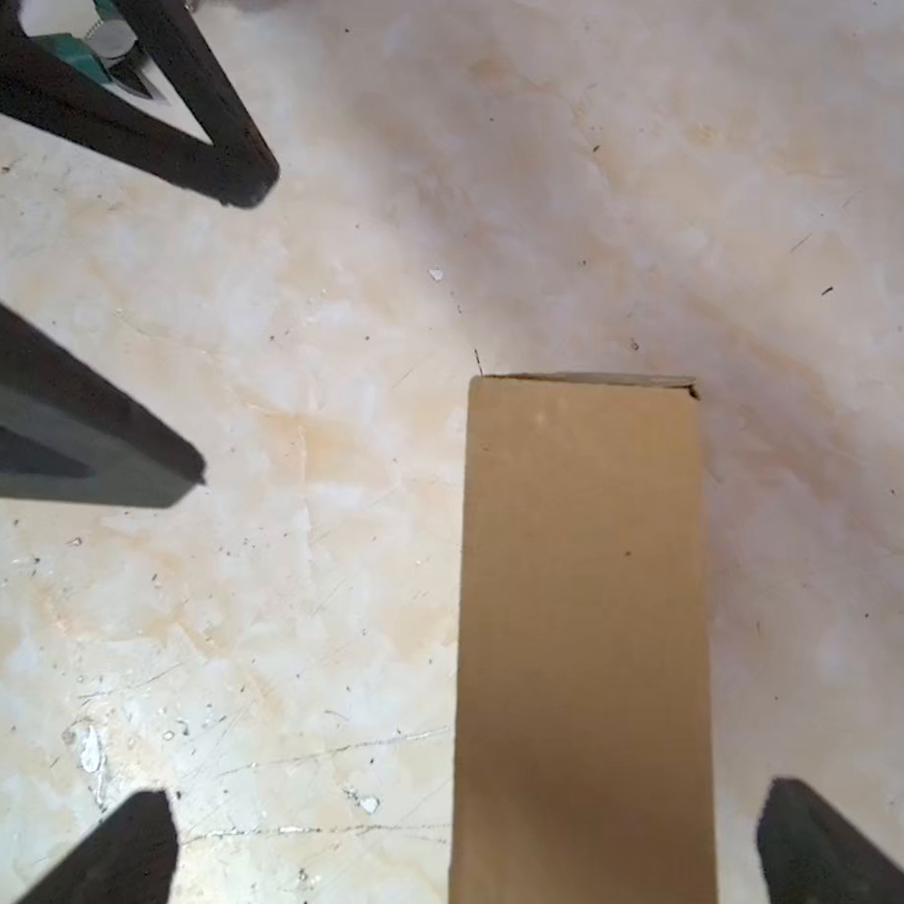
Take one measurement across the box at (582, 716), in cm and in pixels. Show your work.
Real span ≈ 4.8 cm
Edge pixels: (457, 716), (710, 716)
Apparent span = 710 − 457 = 253 px
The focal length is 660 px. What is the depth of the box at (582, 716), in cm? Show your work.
Distance = focal length × real span / apparent span = 660 × 4.8 / 253 = 12.5 cm
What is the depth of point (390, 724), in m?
0.27
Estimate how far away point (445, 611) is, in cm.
28.3
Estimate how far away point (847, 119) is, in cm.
33.1
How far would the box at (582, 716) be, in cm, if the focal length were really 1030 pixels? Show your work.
Distance = focal length × real span / apparent span = 1030 × 4.8 / 253 = 19.5 cm
